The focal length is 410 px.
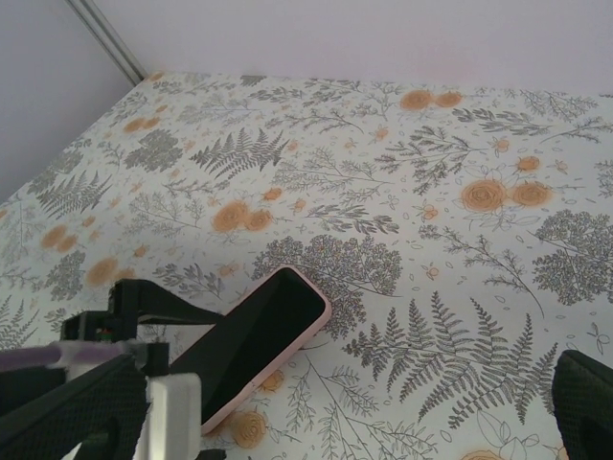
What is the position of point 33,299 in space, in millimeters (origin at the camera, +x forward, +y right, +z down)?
(532, -333, 85)

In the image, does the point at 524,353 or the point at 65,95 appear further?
the point at 65,95

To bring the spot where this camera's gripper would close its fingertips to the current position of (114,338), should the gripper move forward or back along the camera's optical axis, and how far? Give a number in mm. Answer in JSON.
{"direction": "forward", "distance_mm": 149}

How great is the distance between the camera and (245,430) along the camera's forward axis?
0.323m

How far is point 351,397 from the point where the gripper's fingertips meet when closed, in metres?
0.232

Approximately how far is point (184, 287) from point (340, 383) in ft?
0.691

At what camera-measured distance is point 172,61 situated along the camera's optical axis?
31.85 inches

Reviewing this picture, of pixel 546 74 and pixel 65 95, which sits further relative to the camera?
pixel 65 95

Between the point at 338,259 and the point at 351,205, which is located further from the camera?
the point at 351,205

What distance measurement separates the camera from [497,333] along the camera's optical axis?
0.292 meters

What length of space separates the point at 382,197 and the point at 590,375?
0.350 meters

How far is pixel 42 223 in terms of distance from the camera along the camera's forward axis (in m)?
0.641

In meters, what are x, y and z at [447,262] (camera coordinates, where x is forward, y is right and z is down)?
(0.344, 0.122, 0.028)

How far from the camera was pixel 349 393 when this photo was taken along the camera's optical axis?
0.309m

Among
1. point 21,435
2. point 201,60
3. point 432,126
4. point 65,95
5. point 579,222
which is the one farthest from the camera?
point 65,95

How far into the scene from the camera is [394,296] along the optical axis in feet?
1.130

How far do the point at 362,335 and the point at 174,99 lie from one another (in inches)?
23.18

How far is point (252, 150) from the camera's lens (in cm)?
55.9

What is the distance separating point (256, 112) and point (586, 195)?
448 millimetres

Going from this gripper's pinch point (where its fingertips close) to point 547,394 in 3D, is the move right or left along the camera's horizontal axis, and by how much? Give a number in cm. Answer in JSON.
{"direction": "right", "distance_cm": 14.8}

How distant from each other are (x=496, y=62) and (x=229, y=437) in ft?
1.489

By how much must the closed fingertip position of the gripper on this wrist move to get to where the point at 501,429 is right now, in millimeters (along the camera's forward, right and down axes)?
(160, 116, 95)

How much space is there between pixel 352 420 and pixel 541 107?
363mm

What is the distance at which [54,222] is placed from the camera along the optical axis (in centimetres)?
63.2

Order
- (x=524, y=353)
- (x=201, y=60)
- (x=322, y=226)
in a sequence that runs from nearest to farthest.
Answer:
(x=524, y=353) < (x=322, y=226) < (x=201, y=60)

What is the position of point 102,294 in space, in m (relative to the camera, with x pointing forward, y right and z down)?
(0.489, -0.232, 0.074)

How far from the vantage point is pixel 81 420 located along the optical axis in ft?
0.256
